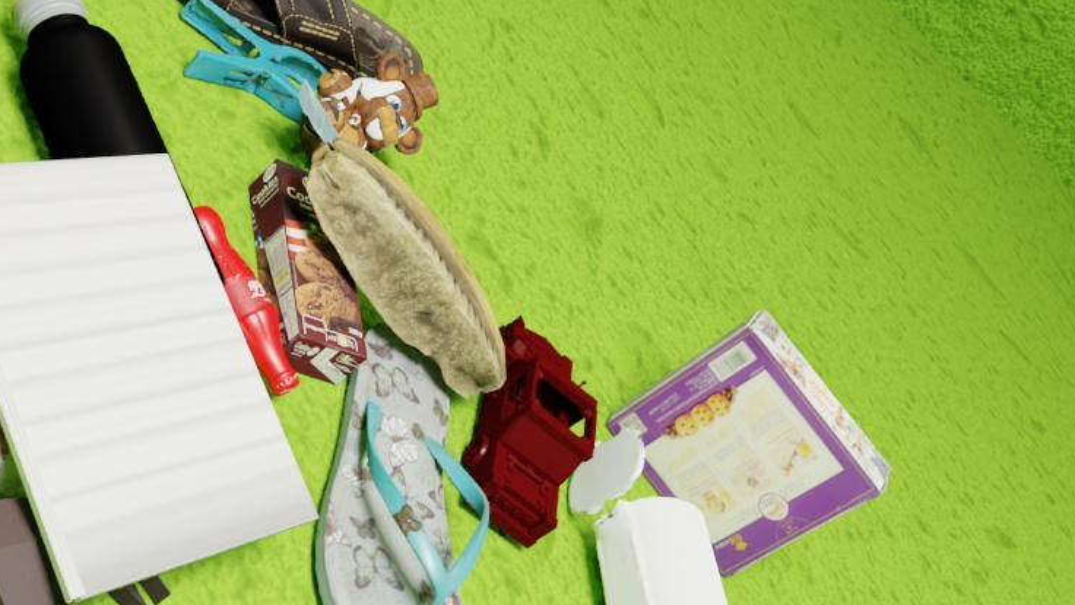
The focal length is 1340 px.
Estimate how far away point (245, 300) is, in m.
0.757
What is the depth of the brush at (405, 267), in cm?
84.0
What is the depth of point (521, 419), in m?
0.859
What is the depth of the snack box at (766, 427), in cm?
97.3
